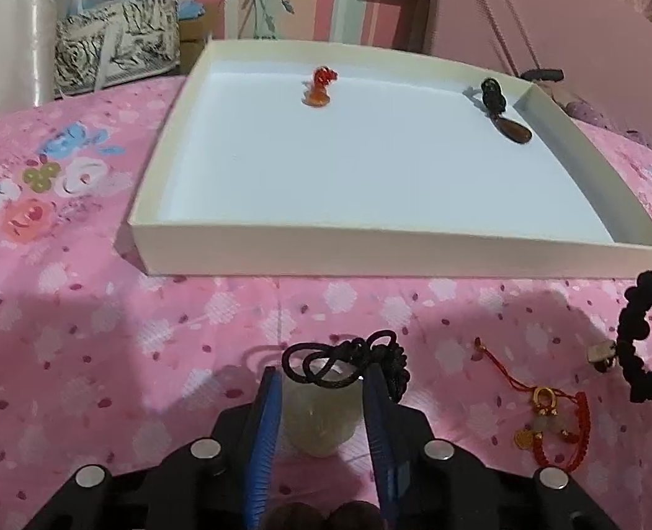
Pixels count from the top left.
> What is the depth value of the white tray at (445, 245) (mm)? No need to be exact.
164 mm.
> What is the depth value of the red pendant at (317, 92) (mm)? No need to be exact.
284 mm.
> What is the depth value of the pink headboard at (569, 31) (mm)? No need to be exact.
853 mm.
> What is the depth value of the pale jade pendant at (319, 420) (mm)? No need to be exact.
113 mm.
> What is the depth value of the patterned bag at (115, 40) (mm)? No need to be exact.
478 mm.
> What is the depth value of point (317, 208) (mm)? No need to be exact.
207 mm.
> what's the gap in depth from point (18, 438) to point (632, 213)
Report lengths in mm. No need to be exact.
122 mm.
